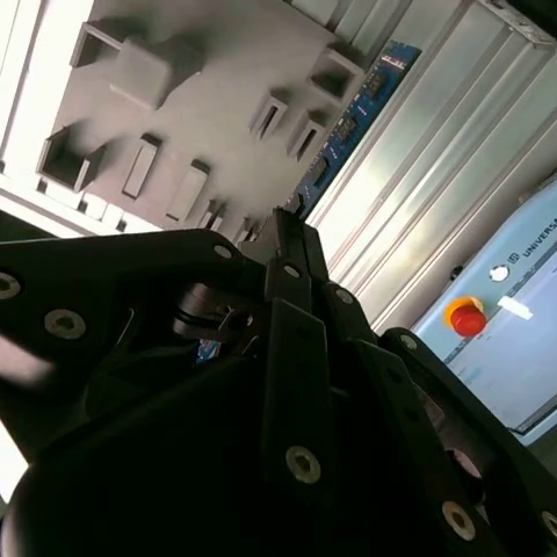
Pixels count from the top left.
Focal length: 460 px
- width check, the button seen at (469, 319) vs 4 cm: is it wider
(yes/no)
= No
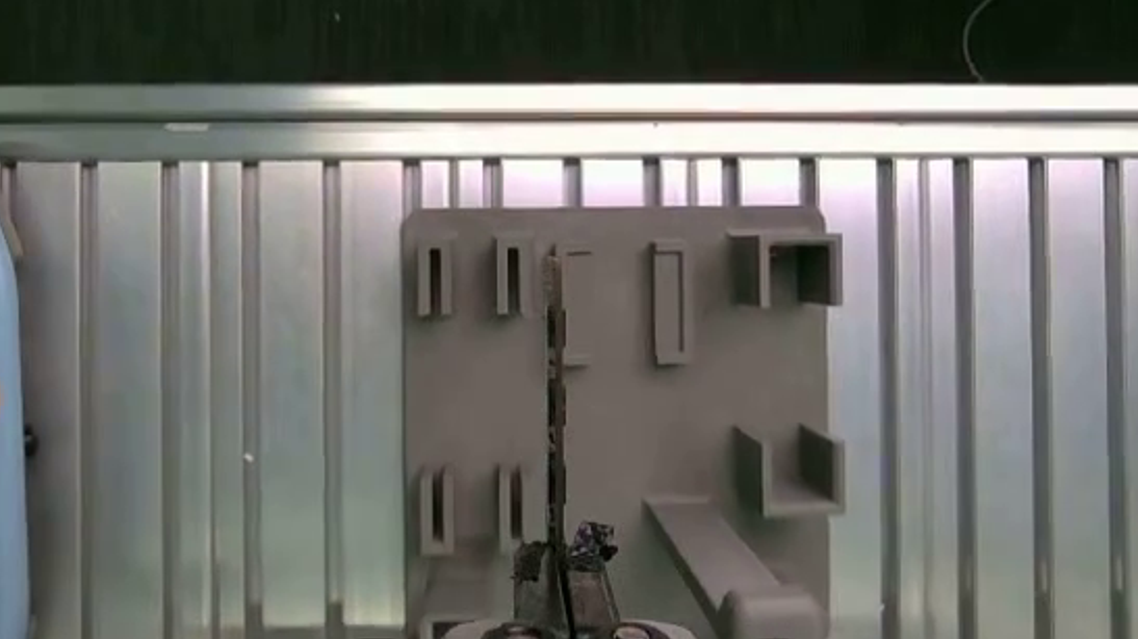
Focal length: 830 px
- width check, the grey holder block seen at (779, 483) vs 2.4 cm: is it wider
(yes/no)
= Yes
